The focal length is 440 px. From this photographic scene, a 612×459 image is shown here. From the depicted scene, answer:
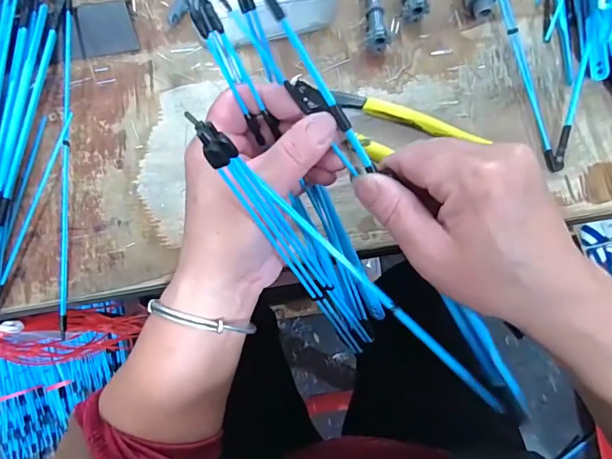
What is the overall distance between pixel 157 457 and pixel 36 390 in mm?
910

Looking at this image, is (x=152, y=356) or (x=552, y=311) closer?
(x=552, y=311)

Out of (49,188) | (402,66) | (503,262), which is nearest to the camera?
(503,262)

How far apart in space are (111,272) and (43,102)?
15.3cm

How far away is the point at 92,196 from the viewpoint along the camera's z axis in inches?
12.98

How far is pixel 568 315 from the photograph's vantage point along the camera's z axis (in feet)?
0.669

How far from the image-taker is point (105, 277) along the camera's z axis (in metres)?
0.316

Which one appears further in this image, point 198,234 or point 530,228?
point 198,234

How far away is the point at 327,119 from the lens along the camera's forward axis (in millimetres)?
225

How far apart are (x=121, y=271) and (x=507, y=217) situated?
257 millimetres

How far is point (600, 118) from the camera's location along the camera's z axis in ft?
1.245

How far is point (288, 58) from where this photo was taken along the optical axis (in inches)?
14.63

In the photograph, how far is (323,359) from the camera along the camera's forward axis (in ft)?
3.526

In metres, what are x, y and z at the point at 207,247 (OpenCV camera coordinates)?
(-0.051, 0.009, 0.220)

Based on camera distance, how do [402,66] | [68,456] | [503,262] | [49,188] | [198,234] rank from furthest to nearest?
[402,66] → [49,188] → [68,456] → [198,234] → [503,262]

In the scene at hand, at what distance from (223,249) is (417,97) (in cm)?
23.2

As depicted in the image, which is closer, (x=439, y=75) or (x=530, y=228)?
(x=530, y=228)

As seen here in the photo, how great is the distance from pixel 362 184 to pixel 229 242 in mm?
73

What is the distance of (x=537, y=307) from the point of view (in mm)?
204

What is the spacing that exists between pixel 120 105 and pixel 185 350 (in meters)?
0.223

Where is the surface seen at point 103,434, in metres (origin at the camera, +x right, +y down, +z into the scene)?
(-0.114, 0.115, 0.235)

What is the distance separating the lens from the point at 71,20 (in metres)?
0.333

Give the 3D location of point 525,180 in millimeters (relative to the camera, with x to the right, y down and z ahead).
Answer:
(91, -20, 197)
